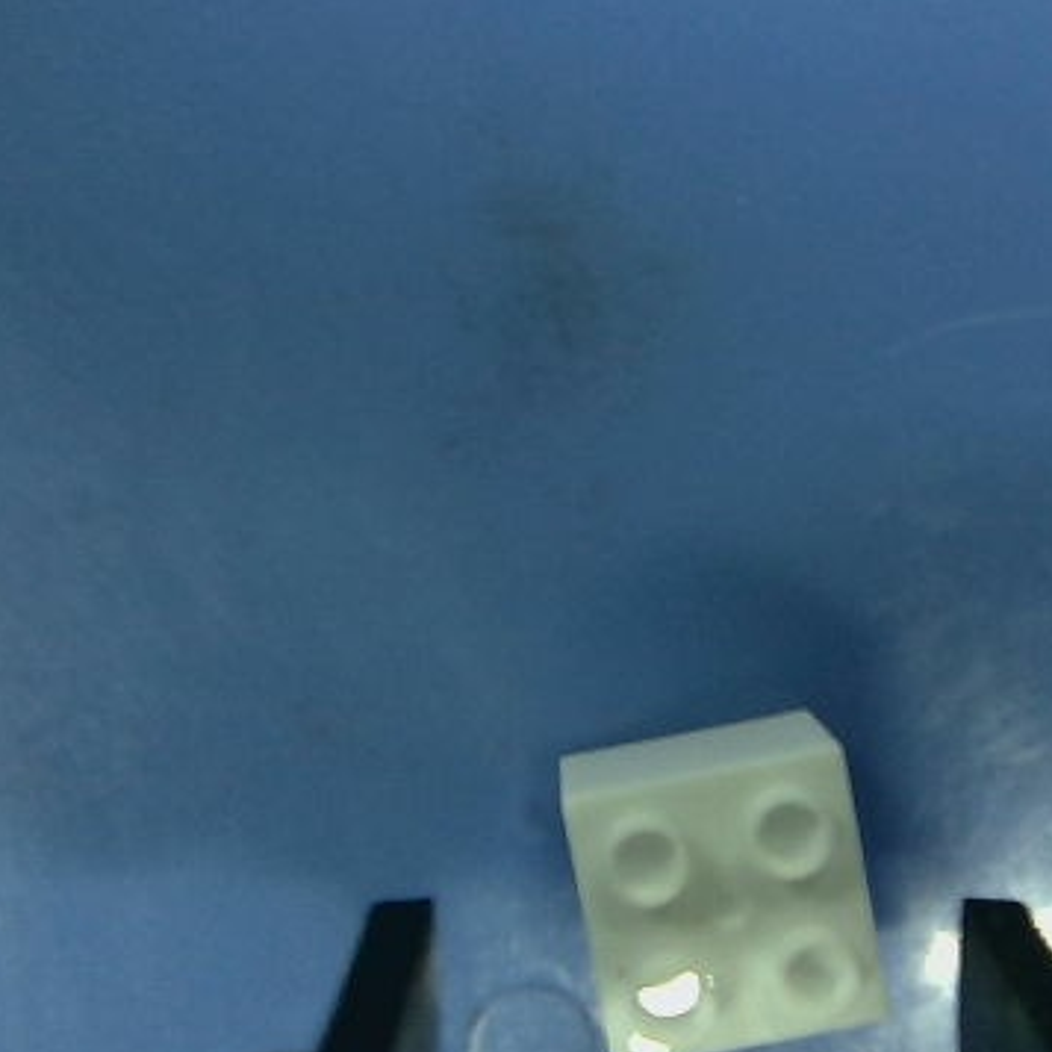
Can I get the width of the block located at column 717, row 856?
Around 3.2 centimeters
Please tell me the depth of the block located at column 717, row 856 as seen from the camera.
Around 15.5 centimeters
